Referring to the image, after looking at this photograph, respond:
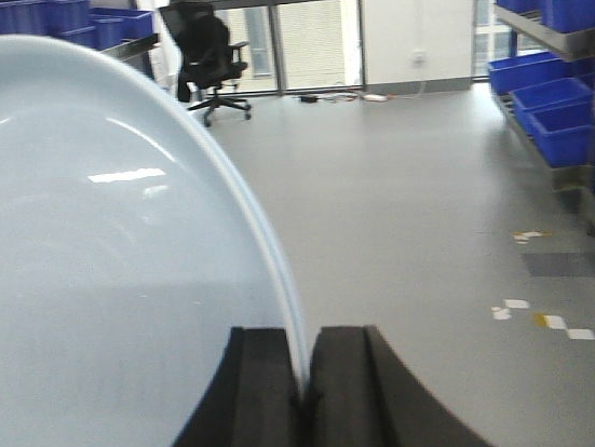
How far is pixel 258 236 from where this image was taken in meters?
0.129

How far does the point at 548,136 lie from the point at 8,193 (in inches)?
90.42

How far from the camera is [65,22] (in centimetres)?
272.2

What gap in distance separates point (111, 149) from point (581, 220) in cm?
240.9

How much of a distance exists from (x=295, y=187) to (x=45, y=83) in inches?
109.15

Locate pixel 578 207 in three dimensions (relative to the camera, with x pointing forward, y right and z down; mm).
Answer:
(2345, 1230, -69)

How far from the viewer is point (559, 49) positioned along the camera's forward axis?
2052mm

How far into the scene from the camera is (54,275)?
168mm

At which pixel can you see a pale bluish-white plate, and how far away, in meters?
(96, 260), 0.162 meters

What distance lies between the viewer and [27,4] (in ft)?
7.906

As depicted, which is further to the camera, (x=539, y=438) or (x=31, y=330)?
(x=539, y=438)

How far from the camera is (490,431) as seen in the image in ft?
4.293

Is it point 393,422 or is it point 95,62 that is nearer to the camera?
point 393,422

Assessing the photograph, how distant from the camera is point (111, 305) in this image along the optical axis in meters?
0.160

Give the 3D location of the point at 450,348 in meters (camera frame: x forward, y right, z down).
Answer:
(1.593, 0.457, 0.372)

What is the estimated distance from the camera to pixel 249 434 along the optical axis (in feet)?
0.272

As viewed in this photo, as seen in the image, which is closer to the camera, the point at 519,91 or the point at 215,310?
the point at 215,310

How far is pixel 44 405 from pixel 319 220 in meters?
2.338
